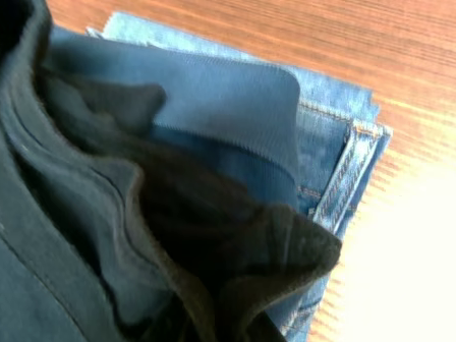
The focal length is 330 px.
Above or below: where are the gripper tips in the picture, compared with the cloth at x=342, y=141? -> below
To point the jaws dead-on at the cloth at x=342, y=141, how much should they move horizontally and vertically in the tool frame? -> right 51 millimetres, then up 29 millimetres
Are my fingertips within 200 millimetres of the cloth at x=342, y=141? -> yes
